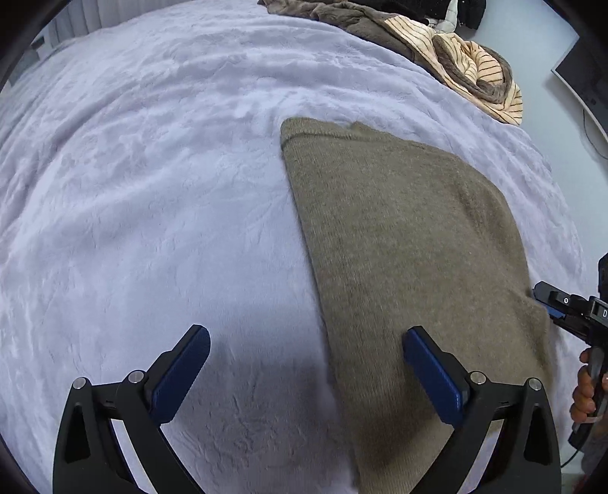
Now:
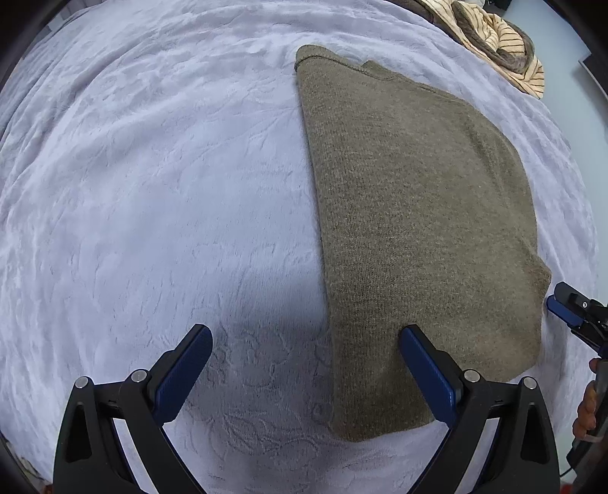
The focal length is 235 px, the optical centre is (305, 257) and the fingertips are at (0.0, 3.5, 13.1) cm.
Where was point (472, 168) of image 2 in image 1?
[462, 235]
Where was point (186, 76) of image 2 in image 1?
[169, 147]
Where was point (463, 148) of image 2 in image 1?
[453, 213]
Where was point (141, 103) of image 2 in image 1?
[124, 175]
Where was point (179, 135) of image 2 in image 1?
[168, 222]
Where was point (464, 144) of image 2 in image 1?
[454, 208]
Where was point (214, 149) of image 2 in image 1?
[208, 242]
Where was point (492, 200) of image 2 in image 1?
[481, 261]
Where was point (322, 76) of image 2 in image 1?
[312, 163]
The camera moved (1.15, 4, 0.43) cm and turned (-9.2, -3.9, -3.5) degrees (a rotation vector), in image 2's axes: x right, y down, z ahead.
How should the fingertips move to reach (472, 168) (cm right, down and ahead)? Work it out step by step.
Same point in image 1: (462, 235)
Lens distortion: too large to triangulate
Depth: about 13.9 cm
Right of the camera: about 12.9 cm
Down from the camera: about -6.9 cm
Offset = (right, down, depth) - fingertips = (12.9, -6.9, 13.9) - (0.0, 3.5, 13.1) = (12.9, -10.4, 0.8) cm
Between the fingers? no
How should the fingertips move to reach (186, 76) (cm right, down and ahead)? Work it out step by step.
Same point in image 1: (169, 147)
Lens distortion: too large to triangulate
Depth: about 15.3 cm
Right of the camera: about -11.5 cm
Down from the camera: about -17.4 cm
Offset = (right, down, depth) - fingertips = (-11.5, -17.4, 15.3) - (0.0, 3.5, 13.1) = (-11.5, -20.9, 2.2) cm
Between the fingers? no
